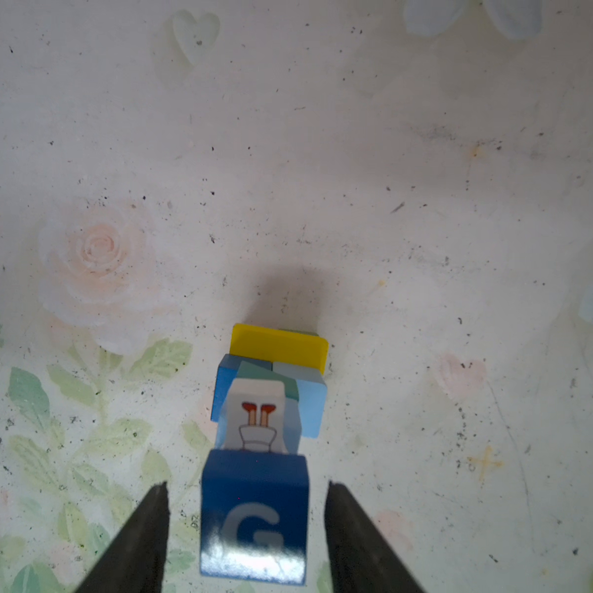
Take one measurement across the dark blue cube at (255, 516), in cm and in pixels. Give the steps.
True size ≈ 2.8 cm
Endpoints: (201, 514), (307, 519)
Size in the image = √((307 − 201)² + (519 − 514)²) = 106 px
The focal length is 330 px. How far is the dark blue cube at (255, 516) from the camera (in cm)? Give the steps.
Depth = focal length × true size / size in the image = 330 × 2.8 / 106 = 8.7 cm
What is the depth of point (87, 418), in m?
0.270
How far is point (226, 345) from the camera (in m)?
0.255
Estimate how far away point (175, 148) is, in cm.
24.1
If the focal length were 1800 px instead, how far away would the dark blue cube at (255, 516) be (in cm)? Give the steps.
Depth = focal length × true size / size in the image = 1800 × 2.8 / 106 = 47.5 cm
